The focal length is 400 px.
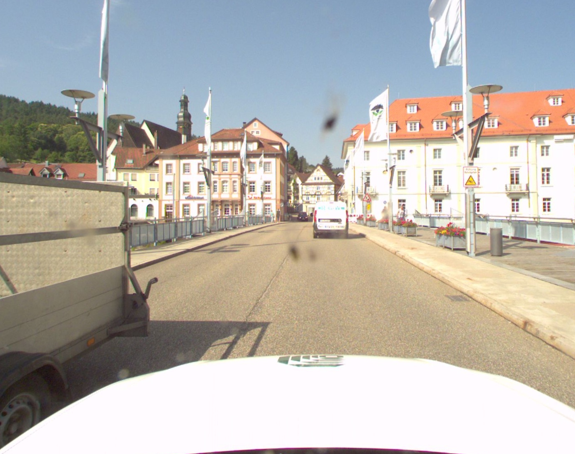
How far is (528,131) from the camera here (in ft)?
153

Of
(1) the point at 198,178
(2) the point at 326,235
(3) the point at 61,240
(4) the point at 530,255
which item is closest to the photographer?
(3) the point at 61,240

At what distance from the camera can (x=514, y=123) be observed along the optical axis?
1917 inches

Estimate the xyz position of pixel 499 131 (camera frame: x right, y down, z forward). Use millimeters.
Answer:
(25963, -11556, 47742)

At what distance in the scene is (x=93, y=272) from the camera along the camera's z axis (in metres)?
3.51

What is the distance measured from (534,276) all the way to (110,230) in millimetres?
7553

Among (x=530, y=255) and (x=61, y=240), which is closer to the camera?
(x=61, y=240)

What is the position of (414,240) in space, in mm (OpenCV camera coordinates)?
(5310, 536, 16675)

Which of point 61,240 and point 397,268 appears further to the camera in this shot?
point 397,268

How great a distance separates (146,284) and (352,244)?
13.0m

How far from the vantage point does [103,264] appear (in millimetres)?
4089

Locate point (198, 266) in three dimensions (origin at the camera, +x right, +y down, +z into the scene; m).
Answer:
(-2.19, 0.95, 10.15)

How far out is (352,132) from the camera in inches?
2283

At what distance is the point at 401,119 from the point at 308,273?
49.7 metres

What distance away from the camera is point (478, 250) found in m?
12.6

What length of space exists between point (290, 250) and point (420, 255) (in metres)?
4.31

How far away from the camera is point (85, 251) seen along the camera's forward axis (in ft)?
13.5

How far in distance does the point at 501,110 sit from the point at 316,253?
5005 cm

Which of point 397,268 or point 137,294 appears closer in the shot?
point 137,294

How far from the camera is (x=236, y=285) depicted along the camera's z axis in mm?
7567

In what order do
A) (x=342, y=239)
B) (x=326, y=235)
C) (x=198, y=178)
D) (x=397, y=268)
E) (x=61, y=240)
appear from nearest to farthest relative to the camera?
(x=61, y=240) → (x=397, y=268) → (x=342, y=239) → (x=326, y=235) → (x=198, y=178)

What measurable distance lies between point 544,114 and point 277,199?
3756cm

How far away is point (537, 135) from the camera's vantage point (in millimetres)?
46436
